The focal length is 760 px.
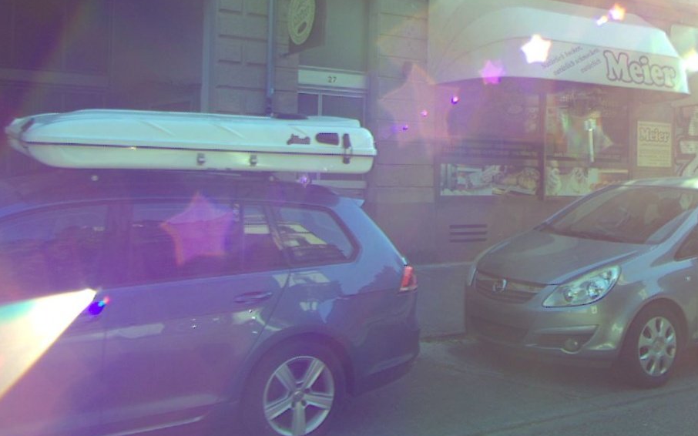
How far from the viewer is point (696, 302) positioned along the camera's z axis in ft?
19.4

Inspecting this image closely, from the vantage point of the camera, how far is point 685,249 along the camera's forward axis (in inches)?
234

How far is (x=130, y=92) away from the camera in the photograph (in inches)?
467

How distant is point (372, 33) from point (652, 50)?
4361 millimetres

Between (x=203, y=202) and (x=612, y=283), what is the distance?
3.08 meters

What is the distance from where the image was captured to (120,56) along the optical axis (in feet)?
40.4

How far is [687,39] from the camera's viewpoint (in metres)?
13.1

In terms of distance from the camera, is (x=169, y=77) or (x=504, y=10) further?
(x=169, y=77)

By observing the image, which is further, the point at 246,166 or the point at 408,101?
the point at 408,101

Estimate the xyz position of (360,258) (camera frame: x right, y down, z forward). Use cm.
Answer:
(7, 23, 456)

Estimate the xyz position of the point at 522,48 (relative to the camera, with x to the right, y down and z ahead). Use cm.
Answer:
(231, -217, 994)

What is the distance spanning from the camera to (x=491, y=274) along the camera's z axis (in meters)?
6.09

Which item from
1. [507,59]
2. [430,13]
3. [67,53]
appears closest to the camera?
[507,59]

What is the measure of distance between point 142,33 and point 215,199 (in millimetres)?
8219

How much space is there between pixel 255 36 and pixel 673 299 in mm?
5854

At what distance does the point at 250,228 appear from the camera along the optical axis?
4.23 meters

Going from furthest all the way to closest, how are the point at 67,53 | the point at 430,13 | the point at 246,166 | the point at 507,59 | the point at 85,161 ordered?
the point at 67,53 > the point at 430,13 > the point at 507,59 > the point at 246,166 > the point at 85,161

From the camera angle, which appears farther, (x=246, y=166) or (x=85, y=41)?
(x=85, y=41)

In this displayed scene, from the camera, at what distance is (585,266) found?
18.6ft

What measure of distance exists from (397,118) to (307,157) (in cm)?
641

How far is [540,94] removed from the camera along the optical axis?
13818mm

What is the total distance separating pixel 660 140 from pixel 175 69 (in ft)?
28.0

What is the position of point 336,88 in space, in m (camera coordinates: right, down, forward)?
(-0.17, -1.71, 10.28)
